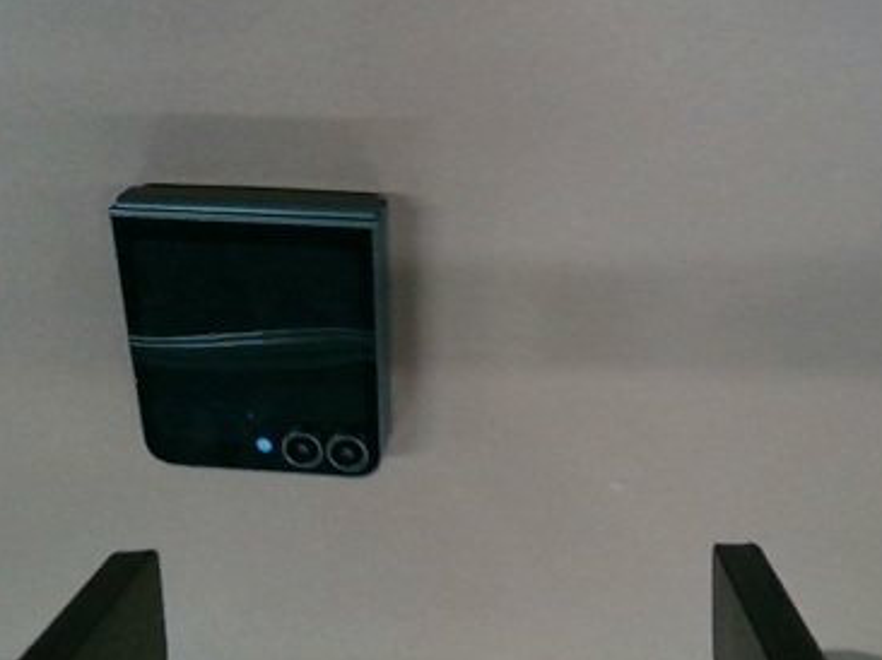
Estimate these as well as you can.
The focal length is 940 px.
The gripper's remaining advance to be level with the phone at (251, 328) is 9.3 cm.
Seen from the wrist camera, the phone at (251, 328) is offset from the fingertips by 5.6 cm left.
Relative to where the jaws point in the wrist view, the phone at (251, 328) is 2.1 cm up.
